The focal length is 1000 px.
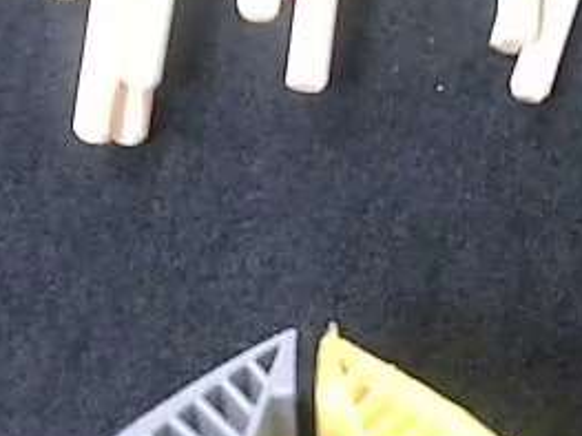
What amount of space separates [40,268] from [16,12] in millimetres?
40

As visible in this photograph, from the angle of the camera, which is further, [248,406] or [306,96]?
[306,96]

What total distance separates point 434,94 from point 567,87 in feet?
0.064

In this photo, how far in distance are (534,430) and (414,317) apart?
23 mm

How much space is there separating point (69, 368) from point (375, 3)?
0.071 meters

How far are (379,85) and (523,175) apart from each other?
0.025 m

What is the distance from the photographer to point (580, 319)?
0.141m

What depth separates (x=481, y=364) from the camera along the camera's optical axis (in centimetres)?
14.2

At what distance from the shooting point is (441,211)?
146 mm

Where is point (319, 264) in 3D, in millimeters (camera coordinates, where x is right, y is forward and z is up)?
(4, 147, -7)

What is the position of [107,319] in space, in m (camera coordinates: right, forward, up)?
(-0.027, 0.150, -0.015)

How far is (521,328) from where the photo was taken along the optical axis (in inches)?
5.59

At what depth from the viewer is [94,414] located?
0.149 meters

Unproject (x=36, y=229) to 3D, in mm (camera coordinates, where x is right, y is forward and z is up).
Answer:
(-38, 154, -2)

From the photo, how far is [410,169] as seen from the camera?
0.147 meters

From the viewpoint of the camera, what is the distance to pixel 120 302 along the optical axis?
0.150 m

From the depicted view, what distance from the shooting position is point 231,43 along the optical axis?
6.04 inches

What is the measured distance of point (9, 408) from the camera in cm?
15.1

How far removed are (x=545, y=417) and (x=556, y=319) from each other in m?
0.014
